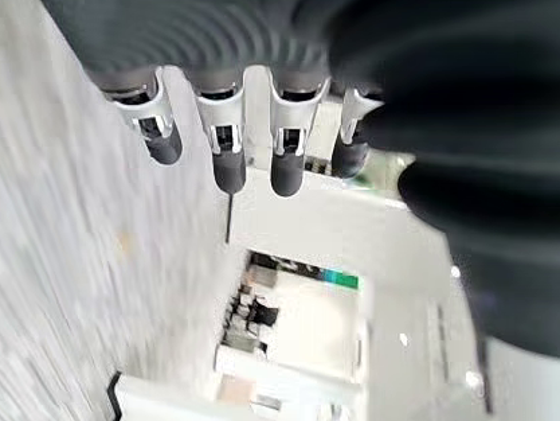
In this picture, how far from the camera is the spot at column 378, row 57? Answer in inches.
3 in from the camera.
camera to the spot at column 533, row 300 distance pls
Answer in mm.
I'd estimate 69 mm.
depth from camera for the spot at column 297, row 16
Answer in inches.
It's roughly 3 in from the lens.
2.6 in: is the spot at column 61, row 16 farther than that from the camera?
yes
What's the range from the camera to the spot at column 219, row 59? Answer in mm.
Estimated at 111 mm.
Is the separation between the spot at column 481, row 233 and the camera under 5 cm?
no
